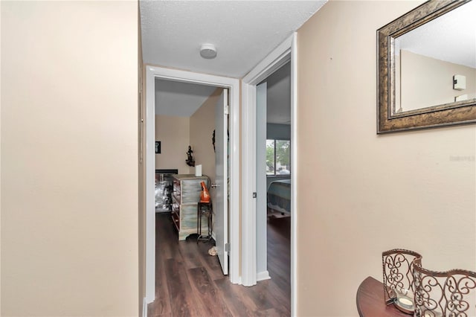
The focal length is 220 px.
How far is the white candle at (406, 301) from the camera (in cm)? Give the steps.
Opposite edges: (397, 299), (413, 303)
True span ≈ 5.6 cm
Apparent span = √((413 - 397)² + (303 - 299)²) = 16 px
Distance from the camera = focal length · true span / apparent span = 220 · 5.6 / 16 = 77.0 cm
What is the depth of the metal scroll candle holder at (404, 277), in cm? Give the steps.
Opposite edges: (409, 250), (400, 311)
True span ≈ 24.2 cm
Apparent span = √((409 - 400)² + (311 - 250)²) = 62 px
Distance from the camera = focal length · true span / apparent span = 220 · 24.2 / 62 = 85.9 cm
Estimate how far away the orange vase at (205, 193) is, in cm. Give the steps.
Opposite edges: (203, 181), (203, 202)
True span ≈ 32.7 cm
Apparent span = 202 - 181 = 21 px
Distance from the camera = focal length · true span / apparent span = 220 · 32.7 / 21 = 342.6 cm
